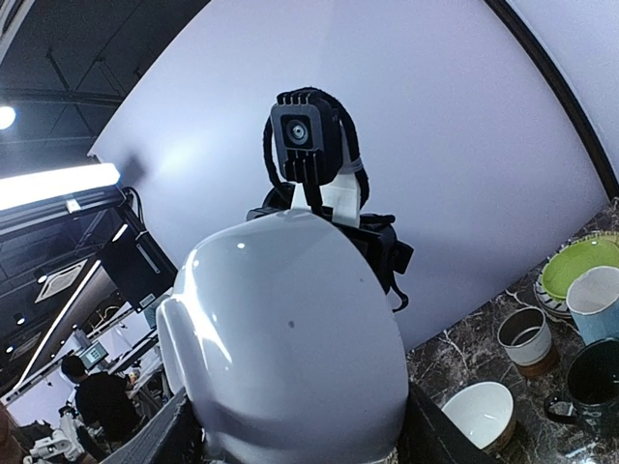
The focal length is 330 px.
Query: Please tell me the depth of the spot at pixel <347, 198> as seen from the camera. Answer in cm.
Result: The depth is 21.2cm.
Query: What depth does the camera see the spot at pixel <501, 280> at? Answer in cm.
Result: The spot at pixel <501, 280> sits about 65.2cm away.
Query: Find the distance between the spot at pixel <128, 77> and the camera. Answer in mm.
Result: The spot at pixel <128, 77> sits about 2632mm away.
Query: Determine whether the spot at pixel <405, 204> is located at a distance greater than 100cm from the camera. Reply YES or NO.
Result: NO
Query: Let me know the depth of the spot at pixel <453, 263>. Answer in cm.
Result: Roughly 66.9cm from the viewpoint.
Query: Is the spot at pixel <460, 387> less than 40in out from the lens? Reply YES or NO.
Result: YES
